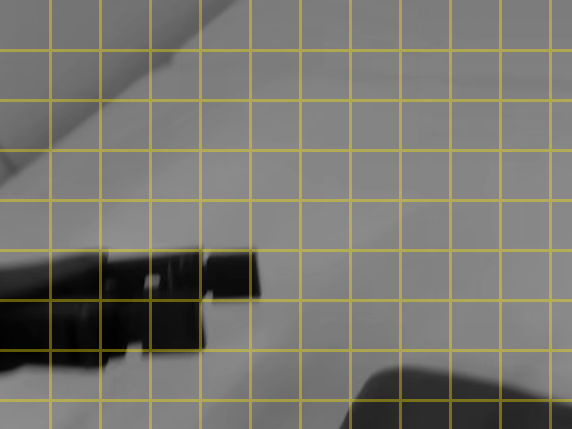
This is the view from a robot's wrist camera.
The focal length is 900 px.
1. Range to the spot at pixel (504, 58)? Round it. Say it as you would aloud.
fifty-five centimetres
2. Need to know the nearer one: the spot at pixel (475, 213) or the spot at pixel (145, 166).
the spot at pixel (475, 213)
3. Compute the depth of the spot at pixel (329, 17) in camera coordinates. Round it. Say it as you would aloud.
seventy-four centimetres
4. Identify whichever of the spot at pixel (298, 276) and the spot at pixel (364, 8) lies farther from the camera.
the spot at pixel (364, 8)
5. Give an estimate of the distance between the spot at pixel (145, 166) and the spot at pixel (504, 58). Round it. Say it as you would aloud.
twenty-seven centimetres
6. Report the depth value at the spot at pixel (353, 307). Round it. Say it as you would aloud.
forty-two centimetres
